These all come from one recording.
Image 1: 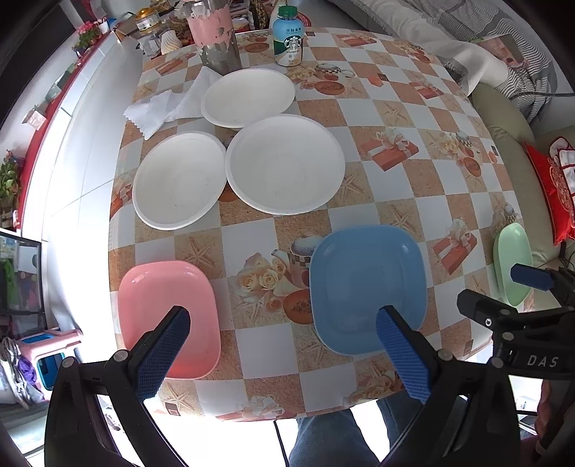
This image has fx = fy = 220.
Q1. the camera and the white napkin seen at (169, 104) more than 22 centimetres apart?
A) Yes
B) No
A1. A

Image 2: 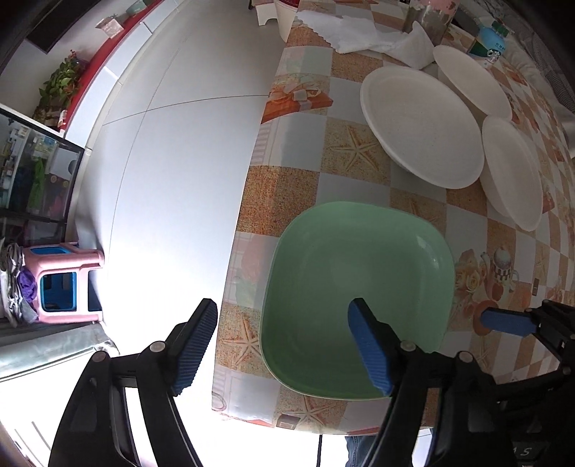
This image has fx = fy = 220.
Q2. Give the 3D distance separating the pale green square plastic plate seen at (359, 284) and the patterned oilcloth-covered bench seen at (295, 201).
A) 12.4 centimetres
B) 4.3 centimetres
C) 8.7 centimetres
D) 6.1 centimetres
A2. C

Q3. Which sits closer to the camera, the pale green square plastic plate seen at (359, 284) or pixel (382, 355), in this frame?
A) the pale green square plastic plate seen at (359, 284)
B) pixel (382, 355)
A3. B

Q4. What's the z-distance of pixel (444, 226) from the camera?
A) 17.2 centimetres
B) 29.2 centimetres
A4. A

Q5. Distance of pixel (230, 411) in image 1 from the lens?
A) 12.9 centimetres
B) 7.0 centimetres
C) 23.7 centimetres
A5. C

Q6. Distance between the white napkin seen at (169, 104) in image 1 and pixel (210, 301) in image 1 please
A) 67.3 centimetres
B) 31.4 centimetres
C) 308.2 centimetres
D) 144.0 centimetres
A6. B

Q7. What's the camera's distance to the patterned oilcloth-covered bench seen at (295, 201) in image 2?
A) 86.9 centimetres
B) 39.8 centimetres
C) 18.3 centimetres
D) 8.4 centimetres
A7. C

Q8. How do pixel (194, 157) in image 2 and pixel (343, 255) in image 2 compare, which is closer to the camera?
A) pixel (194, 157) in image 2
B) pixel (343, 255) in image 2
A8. B

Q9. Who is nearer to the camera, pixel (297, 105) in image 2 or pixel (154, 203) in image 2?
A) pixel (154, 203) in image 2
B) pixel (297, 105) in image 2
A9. B

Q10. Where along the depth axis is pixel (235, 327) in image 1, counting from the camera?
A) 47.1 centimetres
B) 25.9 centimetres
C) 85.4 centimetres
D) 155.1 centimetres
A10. B

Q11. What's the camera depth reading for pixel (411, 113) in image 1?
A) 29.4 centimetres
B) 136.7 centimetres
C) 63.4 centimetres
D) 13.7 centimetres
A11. A

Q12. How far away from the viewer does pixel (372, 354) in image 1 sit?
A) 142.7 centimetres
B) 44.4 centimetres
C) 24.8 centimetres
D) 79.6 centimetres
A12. C

